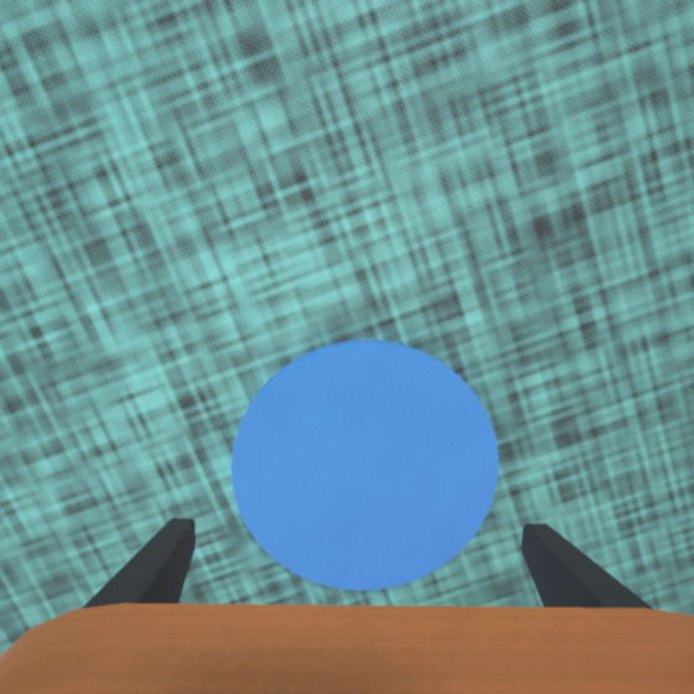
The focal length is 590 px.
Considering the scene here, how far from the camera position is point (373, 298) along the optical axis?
0.195 m

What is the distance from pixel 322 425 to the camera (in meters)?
0.200

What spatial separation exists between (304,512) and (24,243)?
0.419 feet

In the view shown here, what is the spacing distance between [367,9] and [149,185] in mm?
85

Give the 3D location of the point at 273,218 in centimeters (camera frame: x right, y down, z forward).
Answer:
(-2.4, -4.1, 18.8)

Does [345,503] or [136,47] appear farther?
[345,503]

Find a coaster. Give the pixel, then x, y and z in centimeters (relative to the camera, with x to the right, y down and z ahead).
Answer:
(364, 465), at (0.6, 4.1, 20.4)

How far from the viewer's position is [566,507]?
0.215 metres

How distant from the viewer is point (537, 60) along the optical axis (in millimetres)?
180

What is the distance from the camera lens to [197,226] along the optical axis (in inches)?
7.40

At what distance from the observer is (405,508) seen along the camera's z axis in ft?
0.683

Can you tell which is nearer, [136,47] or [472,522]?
[136,47]

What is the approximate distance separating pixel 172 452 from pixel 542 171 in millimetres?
155

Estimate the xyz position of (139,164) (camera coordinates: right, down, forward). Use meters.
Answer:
(-0.064, -0.057, 0.183)

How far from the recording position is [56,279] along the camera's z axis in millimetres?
190

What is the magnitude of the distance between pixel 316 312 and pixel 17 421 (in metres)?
0.108

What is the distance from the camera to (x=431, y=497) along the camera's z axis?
208 millimetres
